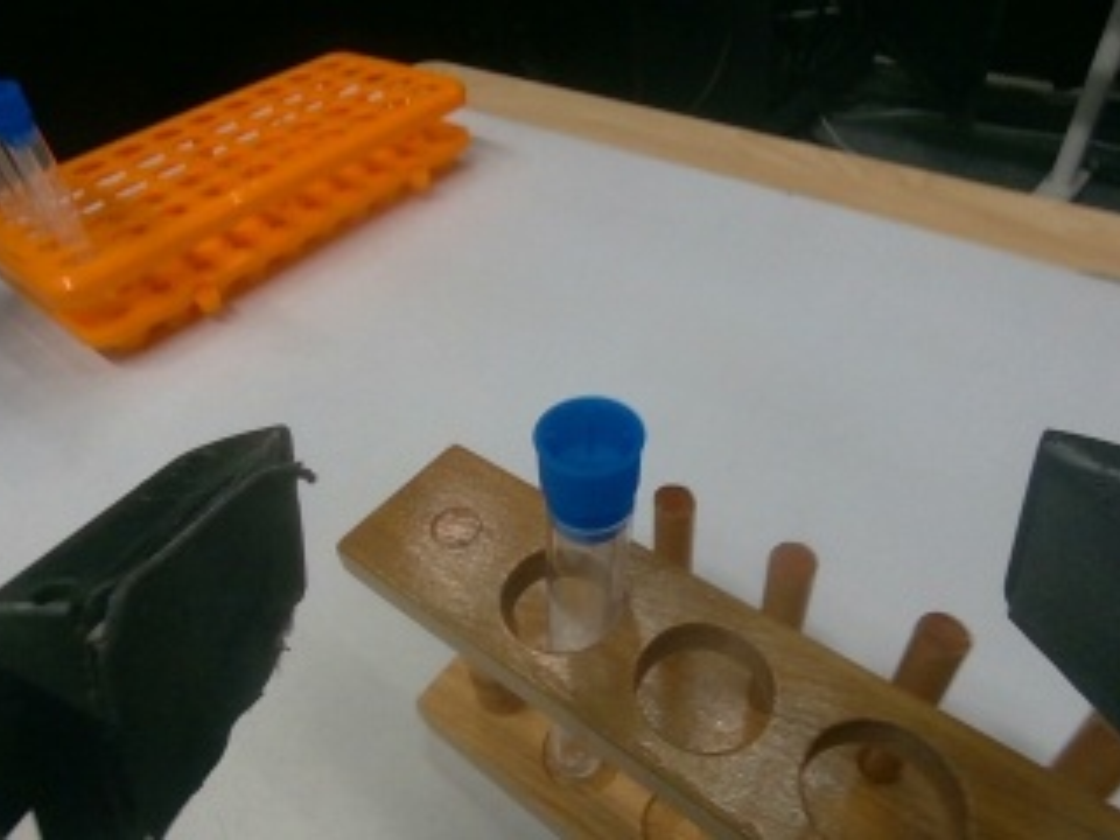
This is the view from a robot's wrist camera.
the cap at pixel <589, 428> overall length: 0.8 in
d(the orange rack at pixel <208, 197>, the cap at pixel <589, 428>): 12.4 in
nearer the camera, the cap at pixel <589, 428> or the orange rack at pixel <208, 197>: the cap
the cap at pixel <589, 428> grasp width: 0.5 in
